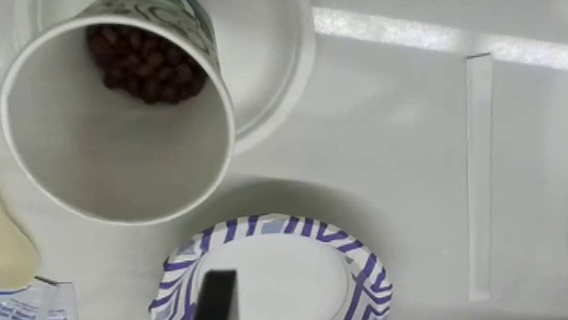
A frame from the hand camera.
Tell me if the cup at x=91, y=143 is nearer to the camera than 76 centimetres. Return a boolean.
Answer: True
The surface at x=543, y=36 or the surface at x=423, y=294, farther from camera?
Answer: The surface at x=423, y=294 is the farther one.
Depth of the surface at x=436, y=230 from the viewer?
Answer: 43.9 centimetres from the camera.
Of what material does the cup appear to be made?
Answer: It appears to be paper.
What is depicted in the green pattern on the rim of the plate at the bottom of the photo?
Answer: The rim's pattern is purple-blue, not green.
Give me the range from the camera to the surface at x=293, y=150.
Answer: 40.8 centimetres.
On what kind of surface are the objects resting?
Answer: The objects are resting on a smooth, pale, slightly shiny surface.
